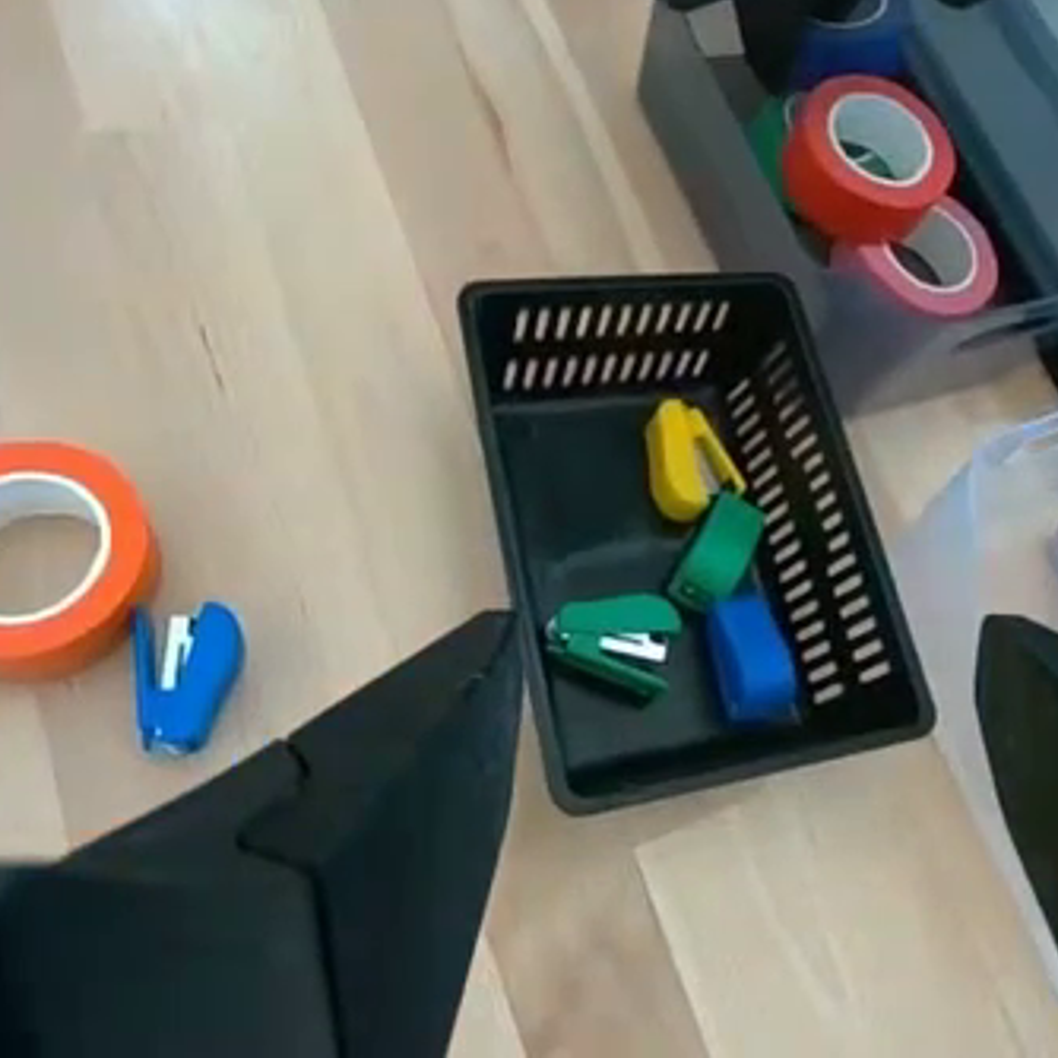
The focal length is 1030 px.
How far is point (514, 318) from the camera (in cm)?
31.7
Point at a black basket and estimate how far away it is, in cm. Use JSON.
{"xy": [587, 346], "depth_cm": 33.9}
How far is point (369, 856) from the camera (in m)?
0.064
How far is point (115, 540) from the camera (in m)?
0.273
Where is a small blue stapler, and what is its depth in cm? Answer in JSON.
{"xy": [178, 695], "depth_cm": 26.9}
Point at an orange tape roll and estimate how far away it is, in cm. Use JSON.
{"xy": [17, 483], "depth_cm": 27.3}
